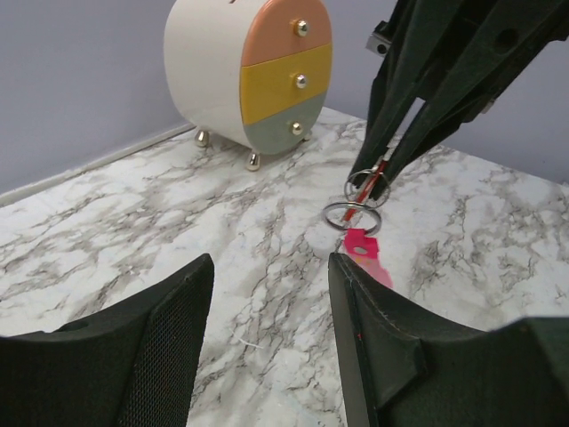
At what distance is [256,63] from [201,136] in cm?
21.0

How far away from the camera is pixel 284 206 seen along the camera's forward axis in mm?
509

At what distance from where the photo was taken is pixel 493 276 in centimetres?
42.3

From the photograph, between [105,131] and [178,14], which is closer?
[178,14]

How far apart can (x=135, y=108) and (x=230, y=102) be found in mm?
235

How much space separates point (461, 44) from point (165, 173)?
0.50 metres

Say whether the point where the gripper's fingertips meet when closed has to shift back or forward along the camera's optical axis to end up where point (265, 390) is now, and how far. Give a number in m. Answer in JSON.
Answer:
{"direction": "forward", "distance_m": 0.152}

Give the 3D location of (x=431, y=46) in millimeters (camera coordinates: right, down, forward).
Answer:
(60, -71, 144)

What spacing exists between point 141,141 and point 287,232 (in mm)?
359

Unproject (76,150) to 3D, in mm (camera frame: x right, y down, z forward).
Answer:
(-348, -111, 567)

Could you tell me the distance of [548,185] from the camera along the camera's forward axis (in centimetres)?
59.8

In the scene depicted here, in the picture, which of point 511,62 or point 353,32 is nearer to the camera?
point 511,62

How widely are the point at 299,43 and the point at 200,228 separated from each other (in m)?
0.30

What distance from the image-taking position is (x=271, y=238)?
0.46 meters

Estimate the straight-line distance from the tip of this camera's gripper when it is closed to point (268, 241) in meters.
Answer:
0.30

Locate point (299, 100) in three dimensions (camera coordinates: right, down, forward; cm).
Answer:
(1.9, -19.1, 56.7)

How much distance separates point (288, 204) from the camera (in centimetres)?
51.5

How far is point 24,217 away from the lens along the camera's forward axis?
0.46 metres

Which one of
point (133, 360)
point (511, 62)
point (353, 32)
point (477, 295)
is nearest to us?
point (133, 360)

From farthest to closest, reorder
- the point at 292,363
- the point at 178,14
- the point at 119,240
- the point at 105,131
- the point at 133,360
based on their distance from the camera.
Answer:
1. the point at 105,131
2. the point at 178,14
3. the point at 119,240
4. the point at 292,363
5. the point at 133,360

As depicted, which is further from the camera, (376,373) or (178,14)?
(178,14)

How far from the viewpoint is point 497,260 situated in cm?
44.6

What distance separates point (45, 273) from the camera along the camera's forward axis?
389 mm

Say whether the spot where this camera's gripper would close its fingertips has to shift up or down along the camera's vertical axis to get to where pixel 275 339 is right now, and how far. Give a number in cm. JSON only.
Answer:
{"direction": "down", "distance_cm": 10.0}

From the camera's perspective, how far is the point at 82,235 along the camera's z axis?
0.44 metres

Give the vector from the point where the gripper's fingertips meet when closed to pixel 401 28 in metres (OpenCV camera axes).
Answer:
(0.065, -0.115, 0.027)

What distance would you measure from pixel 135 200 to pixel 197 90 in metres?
0.19
